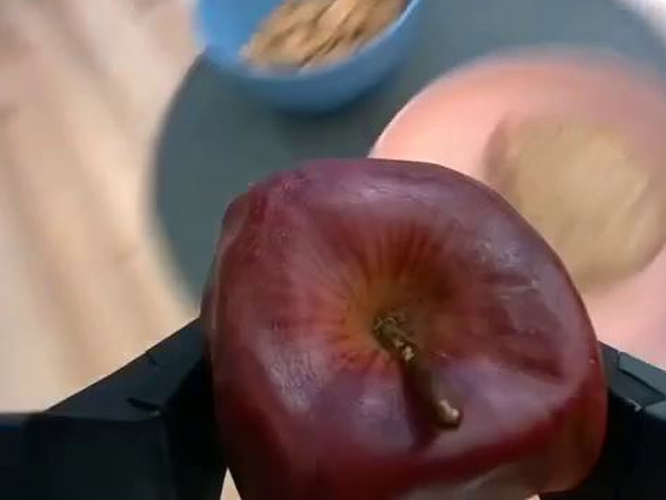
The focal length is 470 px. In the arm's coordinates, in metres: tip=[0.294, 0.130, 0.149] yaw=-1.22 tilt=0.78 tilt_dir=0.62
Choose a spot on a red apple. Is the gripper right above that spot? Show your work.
Red apple: pixel (403, 322)
Spot straight below the gripper: (384, 321)
Error right in the image ≈ 0.010 m
Error up in the image ≈ -0.009 m
Image right, in the arm's axes = (cos(yaw), sin(yaw)) = (cos(-1.22), sin(-1.22)) = (0.344, -0.939)
Image up, in the arm's axes = (-sin(yaw), cos(yaw)) = (0.939, 0.344)
Move = error right · image right + error up · image up = 0.010 · (0.344, -0.939) + (-0.009) · (0.939, 0.344) = (-0.005, -0.012) m
Target = tip + move = (0.294, 0.130) + (-0.005, -0.012) = (0.289, 0.118) m
Distance to move = √((-0.005)² + (-0.012)²) = 0.013 m
Lined up (within 0.02 m)? 0.013 < 0.02, so yes
